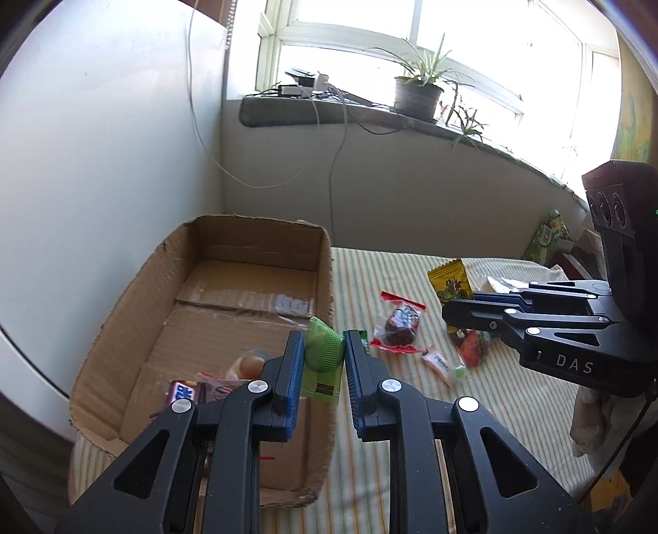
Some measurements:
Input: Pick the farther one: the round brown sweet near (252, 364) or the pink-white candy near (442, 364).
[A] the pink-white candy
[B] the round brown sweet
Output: [A] the pink-white candy
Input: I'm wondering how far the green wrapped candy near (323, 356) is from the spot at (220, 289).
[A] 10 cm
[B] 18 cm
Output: [B] 18 cm
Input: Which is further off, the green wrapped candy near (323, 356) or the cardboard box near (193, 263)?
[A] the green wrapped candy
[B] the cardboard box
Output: [B] the cardboard box
